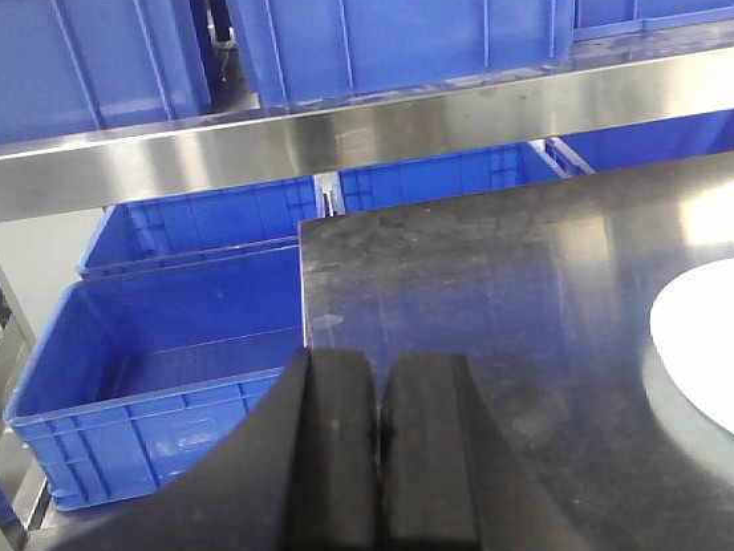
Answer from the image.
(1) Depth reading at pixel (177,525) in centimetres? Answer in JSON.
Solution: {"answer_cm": 6.6}
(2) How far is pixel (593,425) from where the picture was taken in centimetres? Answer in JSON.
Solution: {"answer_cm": 37.4}
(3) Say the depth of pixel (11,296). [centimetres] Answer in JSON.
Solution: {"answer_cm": 147.4}
